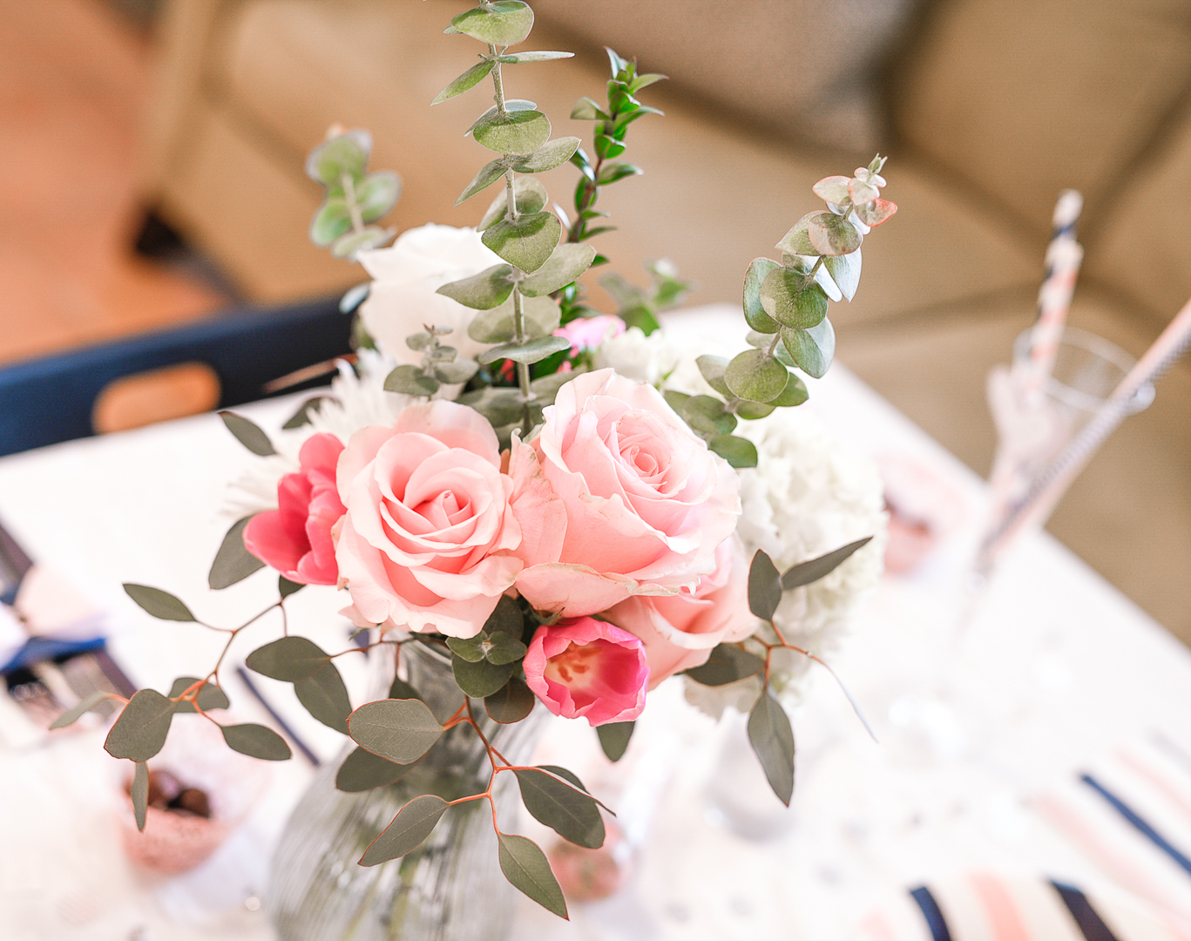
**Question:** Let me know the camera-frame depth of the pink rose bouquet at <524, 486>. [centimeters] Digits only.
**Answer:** 48.8

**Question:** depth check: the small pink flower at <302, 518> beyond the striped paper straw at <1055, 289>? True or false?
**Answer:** False

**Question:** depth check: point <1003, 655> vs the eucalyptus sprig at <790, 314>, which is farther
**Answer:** point <1003, 655>

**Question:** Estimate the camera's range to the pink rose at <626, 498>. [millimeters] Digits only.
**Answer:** 475

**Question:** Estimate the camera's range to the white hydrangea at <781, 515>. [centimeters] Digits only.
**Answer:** 58.5

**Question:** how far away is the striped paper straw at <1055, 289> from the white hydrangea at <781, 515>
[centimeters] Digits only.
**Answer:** 32.8

